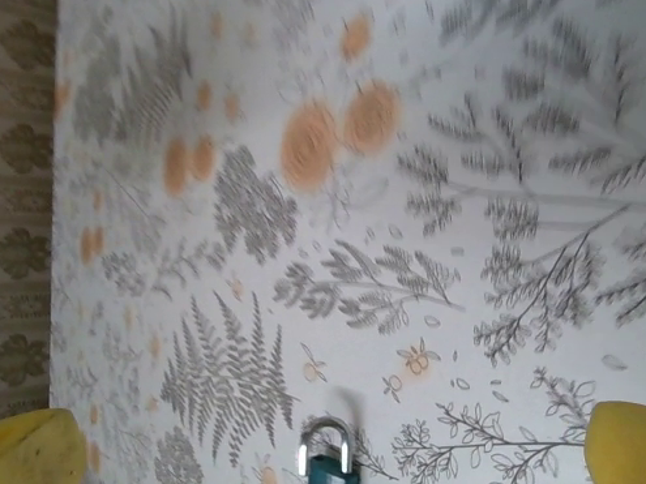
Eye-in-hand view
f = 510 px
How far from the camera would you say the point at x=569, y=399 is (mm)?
about 145 millimetres
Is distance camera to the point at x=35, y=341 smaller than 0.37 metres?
no
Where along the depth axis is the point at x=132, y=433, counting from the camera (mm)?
about 405 millimetres
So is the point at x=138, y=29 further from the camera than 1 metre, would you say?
no
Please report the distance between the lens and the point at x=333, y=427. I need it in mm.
about 212 millimetres
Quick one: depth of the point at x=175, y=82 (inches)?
about 14.0 inches
